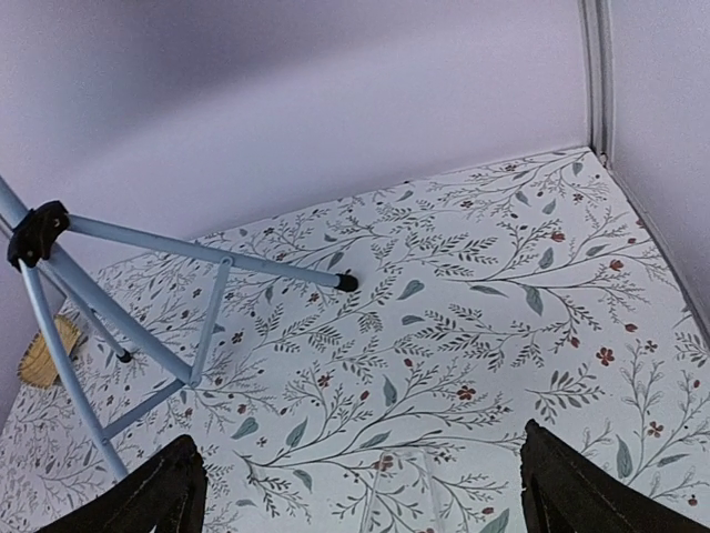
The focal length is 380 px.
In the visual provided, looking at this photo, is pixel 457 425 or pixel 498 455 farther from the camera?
pixel 457 425

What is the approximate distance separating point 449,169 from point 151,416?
20.88 inches

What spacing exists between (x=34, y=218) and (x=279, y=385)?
10.97 inches

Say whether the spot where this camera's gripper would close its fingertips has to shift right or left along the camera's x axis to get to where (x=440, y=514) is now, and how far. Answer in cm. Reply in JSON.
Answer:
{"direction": "right", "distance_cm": 6.2}

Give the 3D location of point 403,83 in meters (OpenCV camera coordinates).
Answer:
(0.060, -0.232, 0.449)

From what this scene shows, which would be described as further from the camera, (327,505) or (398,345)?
(398,345)

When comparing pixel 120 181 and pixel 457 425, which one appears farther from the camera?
pixel 120 181

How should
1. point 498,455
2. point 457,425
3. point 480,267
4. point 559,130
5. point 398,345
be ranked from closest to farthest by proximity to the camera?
point 498,455 → point 457,425 → point 398,345 → point 480,267 → point 559,130

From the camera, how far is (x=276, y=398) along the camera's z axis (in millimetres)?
364

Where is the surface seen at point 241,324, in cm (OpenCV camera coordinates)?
(-14.4, 7.6, 45.6)

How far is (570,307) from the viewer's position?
1.036 ft

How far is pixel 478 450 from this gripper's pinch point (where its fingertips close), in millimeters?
216

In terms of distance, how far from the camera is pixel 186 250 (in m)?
0.30

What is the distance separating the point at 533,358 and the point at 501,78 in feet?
1.15

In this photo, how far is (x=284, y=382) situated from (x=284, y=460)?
0.09m

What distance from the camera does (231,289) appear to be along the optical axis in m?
0.51

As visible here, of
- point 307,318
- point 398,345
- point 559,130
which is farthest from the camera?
point 559,130

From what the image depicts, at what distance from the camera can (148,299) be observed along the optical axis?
22.84 inches

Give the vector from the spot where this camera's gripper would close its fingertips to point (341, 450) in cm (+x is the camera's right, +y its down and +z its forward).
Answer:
(-1.5, 11.0, 21.0)

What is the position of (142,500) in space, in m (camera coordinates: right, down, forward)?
(-0.047, 0.051, 0.062)

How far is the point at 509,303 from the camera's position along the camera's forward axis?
34.3 cm

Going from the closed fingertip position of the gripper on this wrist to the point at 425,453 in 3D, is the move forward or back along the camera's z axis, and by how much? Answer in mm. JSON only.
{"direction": "forward", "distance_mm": 184}

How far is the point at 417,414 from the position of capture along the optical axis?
0.995 ft

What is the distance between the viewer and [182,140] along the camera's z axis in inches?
20.39

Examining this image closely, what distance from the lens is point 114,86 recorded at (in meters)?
0.45

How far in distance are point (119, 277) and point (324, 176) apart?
1.605ft

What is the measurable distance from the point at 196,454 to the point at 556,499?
9.8cm
